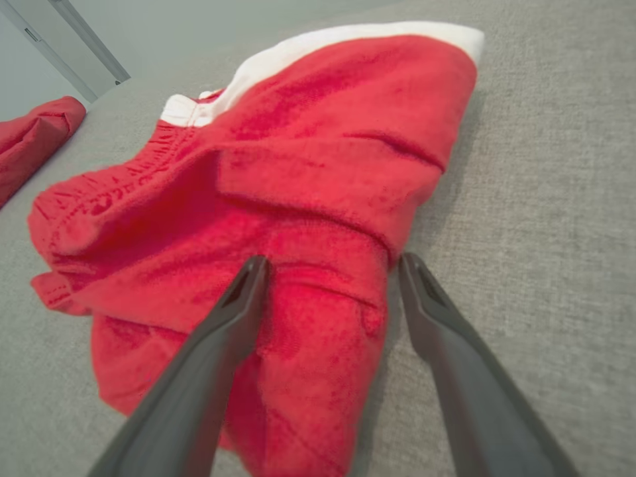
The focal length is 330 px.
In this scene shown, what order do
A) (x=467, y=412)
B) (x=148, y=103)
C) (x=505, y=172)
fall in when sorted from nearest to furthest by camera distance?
(x=467, y=412) < (x=505, y=172) < (x=148, y=103)

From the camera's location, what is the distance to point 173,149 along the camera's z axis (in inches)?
5.61

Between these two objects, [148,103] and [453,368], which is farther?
[148,103]

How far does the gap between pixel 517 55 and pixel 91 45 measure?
44.61 inches

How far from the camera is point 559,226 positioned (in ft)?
0.323

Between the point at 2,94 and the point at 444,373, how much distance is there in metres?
1.185

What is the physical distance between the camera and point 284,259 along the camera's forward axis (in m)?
0.099

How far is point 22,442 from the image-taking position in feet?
0.472

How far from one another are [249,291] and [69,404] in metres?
0.121

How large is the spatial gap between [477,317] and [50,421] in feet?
0.598

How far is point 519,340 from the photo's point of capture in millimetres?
86

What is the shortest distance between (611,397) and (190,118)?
0.583ft

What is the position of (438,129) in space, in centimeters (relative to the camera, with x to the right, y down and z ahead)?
(3.9, -3.5, 10.3)

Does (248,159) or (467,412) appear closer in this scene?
(467,412)

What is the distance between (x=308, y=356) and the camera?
3.31 inches

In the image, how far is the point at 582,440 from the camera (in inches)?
2.80

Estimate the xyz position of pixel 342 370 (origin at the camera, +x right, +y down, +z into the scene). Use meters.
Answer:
(0.006, 0.033, 0.082)

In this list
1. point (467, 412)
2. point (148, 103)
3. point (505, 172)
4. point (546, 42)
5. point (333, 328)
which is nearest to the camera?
point (467, 412)

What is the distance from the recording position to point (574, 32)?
5.91 inches

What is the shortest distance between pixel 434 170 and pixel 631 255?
58 millimetres

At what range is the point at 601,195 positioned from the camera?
0.099 meters

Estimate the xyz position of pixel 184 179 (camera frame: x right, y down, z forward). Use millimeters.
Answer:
(-40, -18, 98)

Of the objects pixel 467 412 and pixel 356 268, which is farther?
pixel 356 268
